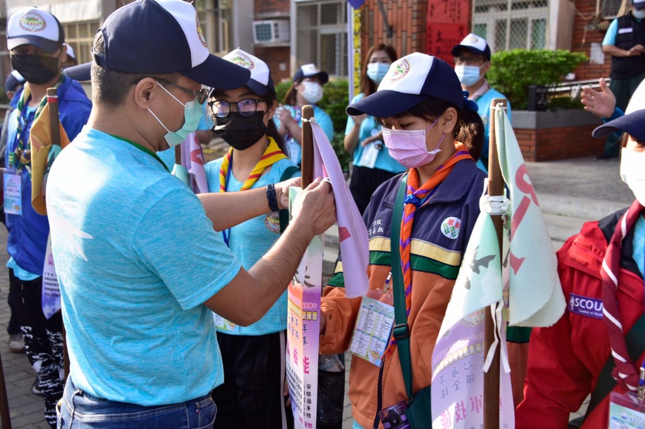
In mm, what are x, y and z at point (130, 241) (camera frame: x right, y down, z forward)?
(-519, 72, 1819)

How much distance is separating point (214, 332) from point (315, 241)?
0.53 m

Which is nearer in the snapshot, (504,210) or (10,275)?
(504,210)

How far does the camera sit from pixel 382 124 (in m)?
2.71

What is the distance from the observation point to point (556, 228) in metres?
6.56

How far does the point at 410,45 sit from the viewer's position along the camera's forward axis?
8883 mm

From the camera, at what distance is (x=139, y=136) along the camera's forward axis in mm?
1995

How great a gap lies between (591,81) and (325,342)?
12.0 m

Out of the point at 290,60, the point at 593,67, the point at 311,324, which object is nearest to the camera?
the point at 311,324

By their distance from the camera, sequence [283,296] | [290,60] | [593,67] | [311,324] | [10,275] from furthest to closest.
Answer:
1. [290,60]
2. [593,67]
3. [10,275]
4. [283,296]
5. [311,324]

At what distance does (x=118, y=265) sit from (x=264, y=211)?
110 centimetres

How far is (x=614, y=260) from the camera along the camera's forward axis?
1.95 m

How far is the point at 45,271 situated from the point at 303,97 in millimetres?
3930

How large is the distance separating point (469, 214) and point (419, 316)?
1.32ft

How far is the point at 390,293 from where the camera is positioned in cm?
247

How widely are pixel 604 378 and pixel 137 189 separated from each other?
1.47m

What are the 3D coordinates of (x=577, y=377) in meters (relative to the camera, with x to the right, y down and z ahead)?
(0.81, 0.52, 2.13)

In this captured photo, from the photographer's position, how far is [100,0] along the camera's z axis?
21297 mm

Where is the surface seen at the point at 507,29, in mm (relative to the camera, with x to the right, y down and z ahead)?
(4104, -4104, 14969)

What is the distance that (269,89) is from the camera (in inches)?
135

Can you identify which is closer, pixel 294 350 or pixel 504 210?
pixel 504 210

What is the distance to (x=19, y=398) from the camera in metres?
4.74

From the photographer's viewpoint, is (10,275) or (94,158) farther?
(10,275)
